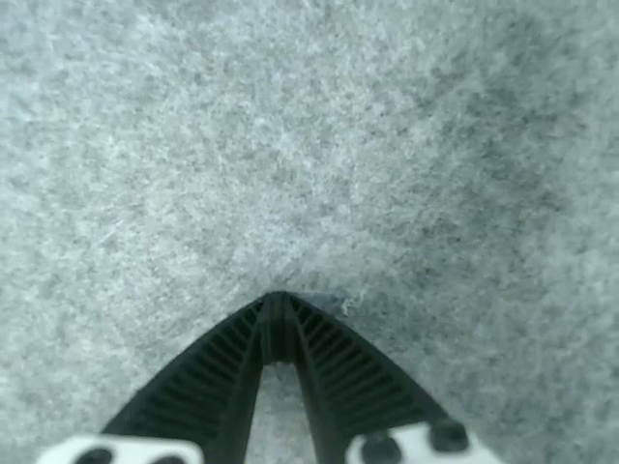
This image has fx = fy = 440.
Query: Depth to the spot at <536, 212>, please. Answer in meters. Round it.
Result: ~0.14 meters
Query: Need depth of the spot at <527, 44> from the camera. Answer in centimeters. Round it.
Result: ~13 centimeters
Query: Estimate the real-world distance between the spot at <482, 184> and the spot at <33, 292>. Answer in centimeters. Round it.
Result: ~14 centimeters
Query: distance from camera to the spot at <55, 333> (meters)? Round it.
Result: ~0.14 meters
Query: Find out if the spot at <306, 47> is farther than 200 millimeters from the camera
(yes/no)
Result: No
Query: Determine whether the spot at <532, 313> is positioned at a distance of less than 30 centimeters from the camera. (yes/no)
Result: Yes
